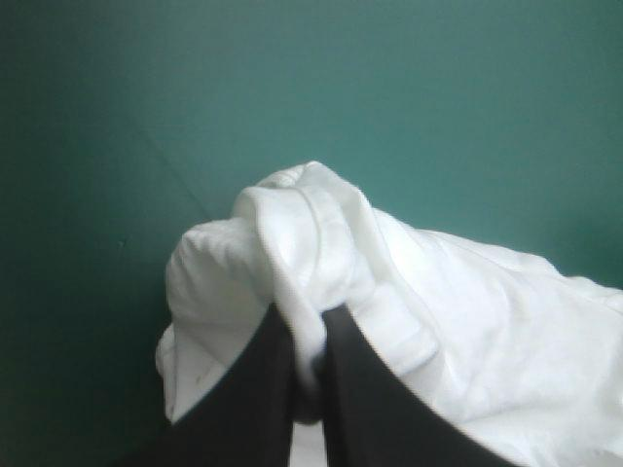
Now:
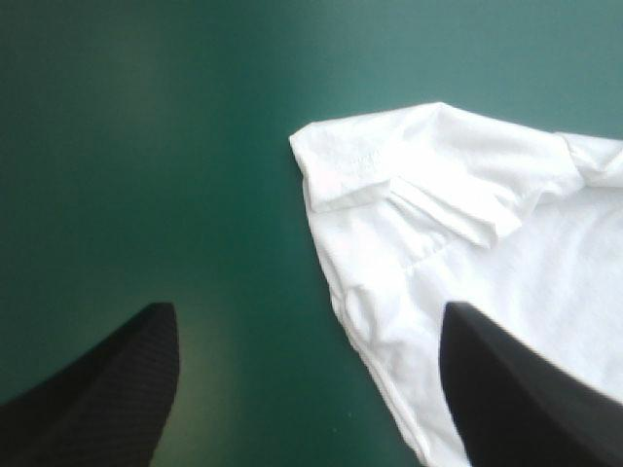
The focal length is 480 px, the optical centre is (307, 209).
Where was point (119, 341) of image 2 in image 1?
on the gripper
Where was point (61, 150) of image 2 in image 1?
out of view
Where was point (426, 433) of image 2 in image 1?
out of view
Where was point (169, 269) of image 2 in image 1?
out of view
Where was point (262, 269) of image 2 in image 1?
out of view
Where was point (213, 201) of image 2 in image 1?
out of view
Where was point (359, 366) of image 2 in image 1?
out of view
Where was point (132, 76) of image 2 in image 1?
out of view
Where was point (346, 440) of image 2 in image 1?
out of view
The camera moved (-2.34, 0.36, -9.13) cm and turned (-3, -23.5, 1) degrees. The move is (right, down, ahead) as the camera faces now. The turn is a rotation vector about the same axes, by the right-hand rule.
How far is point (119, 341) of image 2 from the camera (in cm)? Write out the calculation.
In image 1: it moves with the camera, so can't triangulate
Depth by eye: about 9.4 cm
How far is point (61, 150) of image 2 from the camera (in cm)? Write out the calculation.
In image 1: out of view, so can't triangulate
Depth by eye: about 33.4 cm
